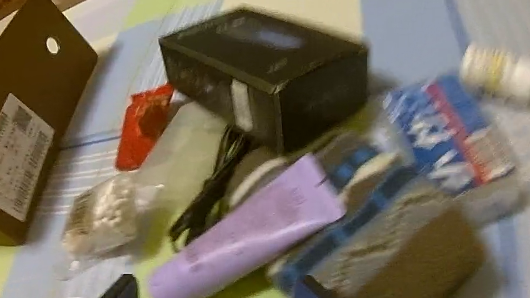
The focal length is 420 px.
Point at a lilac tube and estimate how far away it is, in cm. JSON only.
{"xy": [298, 204], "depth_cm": 19.8}
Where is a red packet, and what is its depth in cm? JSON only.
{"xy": [146, 117], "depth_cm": 33.1}
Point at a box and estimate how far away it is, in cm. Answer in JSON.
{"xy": [279, 79], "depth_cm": 21.7}
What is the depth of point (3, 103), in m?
0.345
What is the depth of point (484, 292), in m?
0.166
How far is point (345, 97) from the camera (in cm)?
24.5
